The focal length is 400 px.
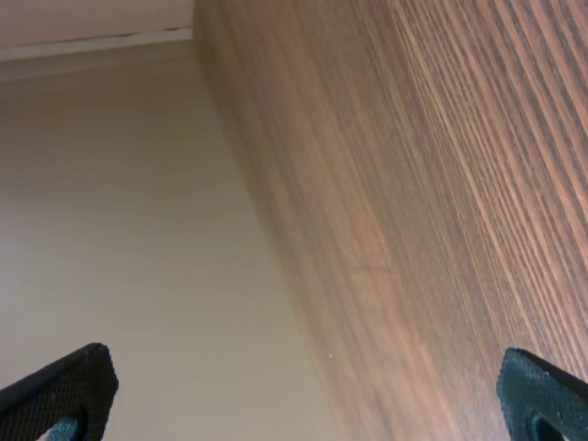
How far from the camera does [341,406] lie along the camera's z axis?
63.6 cm

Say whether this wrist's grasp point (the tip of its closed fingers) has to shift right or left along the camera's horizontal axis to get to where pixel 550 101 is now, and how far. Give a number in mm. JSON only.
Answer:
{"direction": "right", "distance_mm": 115}

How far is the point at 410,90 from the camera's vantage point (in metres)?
0.26

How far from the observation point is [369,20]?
0.893ft

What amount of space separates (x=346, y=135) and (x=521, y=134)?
174mm

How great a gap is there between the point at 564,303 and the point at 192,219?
0.56m

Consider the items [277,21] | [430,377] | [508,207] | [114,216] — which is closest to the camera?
[508,207]

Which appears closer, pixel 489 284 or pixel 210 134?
pixel 489 284

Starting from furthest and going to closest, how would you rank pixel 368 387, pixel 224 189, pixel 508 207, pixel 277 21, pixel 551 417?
pixel 224 189 > pixel 368 387 > pixel 277 21 > pixel 508 207 > pixel 551 417

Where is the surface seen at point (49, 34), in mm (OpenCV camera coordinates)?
(-374, -284, 614)

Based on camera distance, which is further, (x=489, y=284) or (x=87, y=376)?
(x=489, y=284)

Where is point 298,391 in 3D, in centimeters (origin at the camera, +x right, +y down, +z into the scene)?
(0.8, 29.0, 67.3)

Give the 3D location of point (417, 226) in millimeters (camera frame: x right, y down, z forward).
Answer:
(94, 4, 300)

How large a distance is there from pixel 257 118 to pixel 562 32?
16.70 inches

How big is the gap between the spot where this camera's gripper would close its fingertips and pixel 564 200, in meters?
0.16

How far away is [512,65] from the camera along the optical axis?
0.617 ft

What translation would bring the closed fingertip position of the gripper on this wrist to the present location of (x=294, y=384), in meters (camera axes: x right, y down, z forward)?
(-0.001, 0.243, 0.578)

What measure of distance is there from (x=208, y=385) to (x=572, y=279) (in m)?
0.57

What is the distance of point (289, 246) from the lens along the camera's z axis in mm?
605

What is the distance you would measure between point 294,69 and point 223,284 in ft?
1.28

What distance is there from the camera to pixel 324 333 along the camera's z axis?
0.59 metres

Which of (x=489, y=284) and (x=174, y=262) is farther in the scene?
(x=174, y=262)

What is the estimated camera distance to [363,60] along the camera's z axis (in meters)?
0.29

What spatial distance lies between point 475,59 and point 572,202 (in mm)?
88

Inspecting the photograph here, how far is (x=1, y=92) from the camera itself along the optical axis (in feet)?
2.05

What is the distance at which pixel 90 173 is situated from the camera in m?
0.64

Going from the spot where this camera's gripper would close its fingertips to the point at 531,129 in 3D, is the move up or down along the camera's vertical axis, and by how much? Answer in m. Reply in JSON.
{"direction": "up", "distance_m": 0.079}
